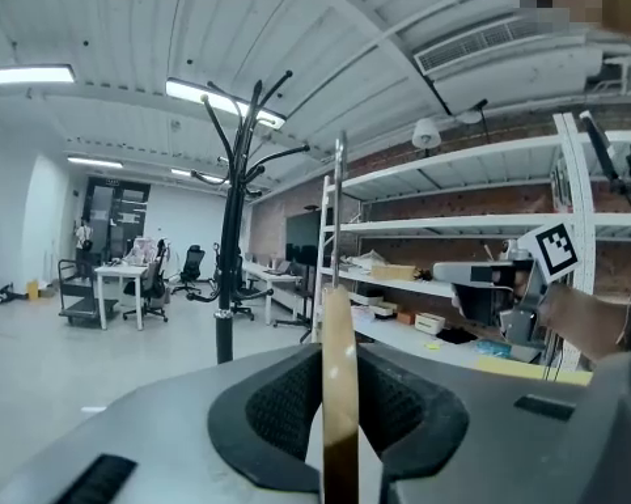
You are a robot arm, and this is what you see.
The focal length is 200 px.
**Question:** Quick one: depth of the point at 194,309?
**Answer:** 324.3 cm

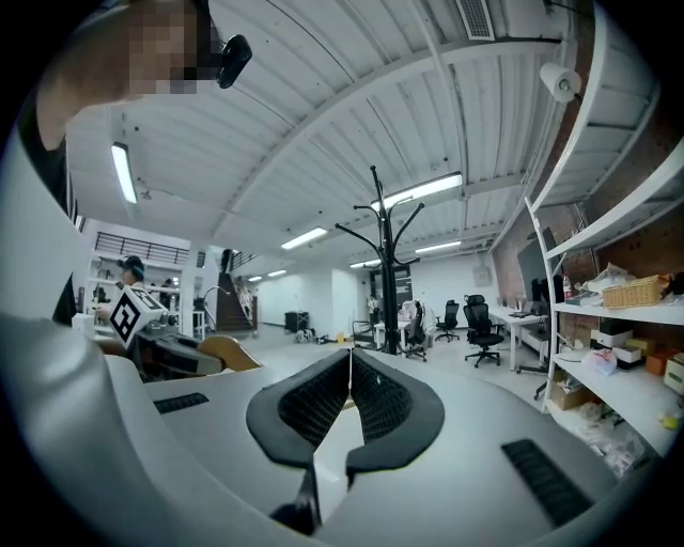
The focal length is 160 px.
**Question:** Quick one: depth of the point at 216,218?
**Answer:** 271.5 cm

